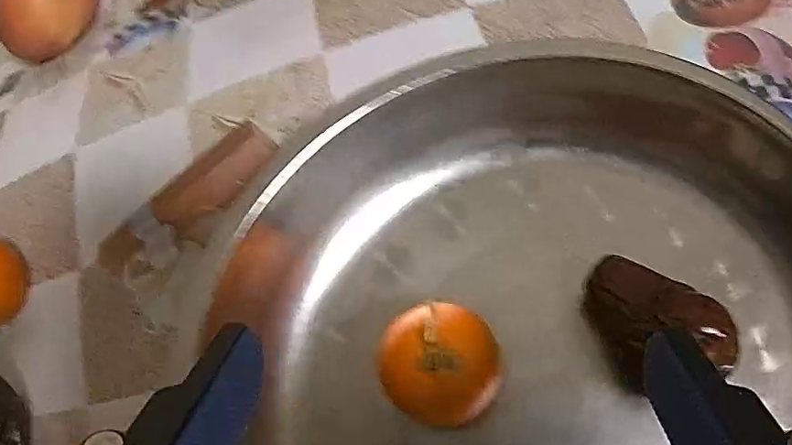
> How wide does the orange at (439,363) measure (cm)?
3.4 cm
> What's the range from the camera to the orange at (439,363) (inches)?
5.7 in
